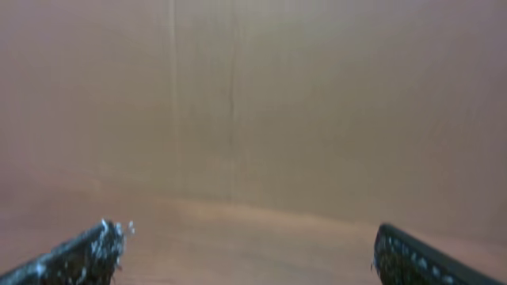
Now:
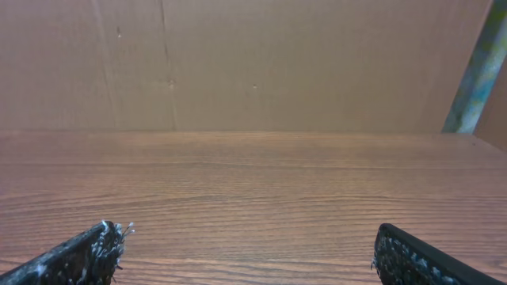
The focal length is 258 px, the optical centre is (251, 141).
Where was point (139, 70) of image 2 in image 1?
[205, 150]
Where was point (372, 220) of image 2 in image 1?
out of view
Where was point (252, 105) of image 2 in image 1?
[305, 191]
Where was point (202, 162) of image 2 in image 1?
[254, 254]
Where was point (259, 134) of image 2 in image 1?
[310, 220]
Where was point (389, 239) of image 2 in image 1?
on the gripper
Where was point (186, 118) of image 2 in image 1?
[242, 194]
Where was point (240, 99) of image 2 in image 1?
[295, 185]
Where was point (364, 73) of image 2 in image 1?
[427, 177]
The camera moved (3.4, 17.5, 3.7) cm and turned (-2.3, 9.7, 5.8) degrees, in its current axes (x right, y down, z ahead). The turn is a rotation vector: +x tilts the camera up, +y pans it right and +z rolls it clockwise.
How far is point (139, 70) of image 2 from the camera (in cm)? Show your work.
Match in image 1: (205, 150)
Lens distortion: small
With the camera's turn undone = (205, 150) rotated by (2.3, -9.7, -5.8) degrees = (159, 147)
Disparity in y = 147 - 70 = 77 px
Pixels from centre = 147 - 141 = 6 px
Depth = (focal length * move down - pixels from centre * move ahead) / disparity = (258 * 17.5 - 6 * 3.7) / 77 = (4515 - 22.2) / 77 = 4492.8 / 77 = 58.3 cm
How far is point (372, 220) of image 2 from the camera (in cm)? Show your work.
Match in image 1: out of view, so can't triangulate
Depth by eye ~ 36.0 cm
